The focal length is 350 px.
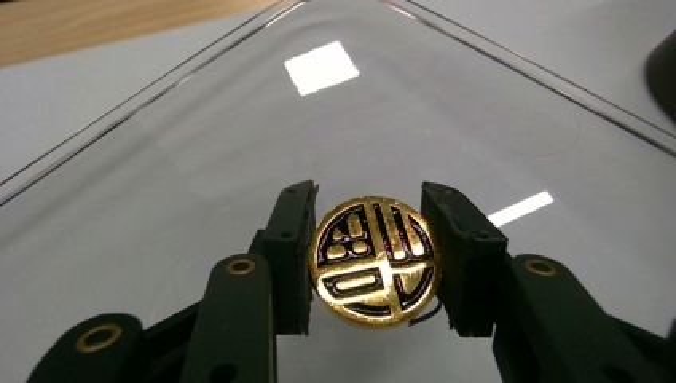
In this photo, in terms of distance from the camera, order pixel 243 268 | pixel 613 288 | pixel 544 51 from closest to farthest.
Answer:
pixel 243 268 < pixel 613 288 < pixel 544 51

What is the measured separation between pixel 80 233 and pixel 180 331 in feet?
0.51

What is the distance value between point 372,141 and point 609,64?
0.17 meters

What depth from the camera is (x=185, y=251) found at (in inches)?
6.79

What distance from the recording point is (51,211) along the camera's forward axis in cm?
18.8

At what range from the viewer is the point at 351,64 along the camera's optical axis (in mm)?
221

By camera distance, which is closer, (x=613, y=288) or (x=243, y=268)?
(x=243, y=268)

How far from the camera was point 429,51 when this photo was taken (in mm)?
224

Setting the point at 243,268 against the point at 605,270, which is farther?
the point at 605,270

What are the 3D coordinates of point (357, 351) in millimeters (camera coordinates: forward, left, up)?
(150, -9, -70)

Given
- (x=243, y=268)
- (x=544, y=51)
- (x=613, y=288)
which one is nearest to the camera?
(x=243, y=268)

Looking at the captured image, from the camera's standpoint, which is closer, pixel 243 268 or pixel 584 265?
pixel 243 268

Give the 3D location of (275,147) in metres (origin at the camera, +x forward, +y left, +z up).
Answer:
(0.198, 0.036, 0.025)

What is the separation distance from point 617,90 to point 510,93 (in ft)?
0.22

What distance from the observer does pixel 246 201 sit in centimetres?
18.4

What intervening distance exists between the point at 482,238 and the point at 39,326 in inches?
7.85

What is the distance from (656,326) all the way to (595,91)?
0.440ft

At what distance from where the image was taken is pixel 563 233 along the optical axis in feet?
0.57

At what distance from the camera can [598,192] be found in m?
0.18

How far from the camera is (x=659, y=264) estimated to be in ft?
0.55

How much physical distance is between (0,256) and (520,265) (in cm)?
23.9

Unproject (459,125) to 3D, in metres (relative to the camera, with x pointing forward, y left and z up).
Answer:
(0.200, -0.071, 0.039)

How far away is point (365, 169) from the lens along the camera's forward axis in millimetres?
190
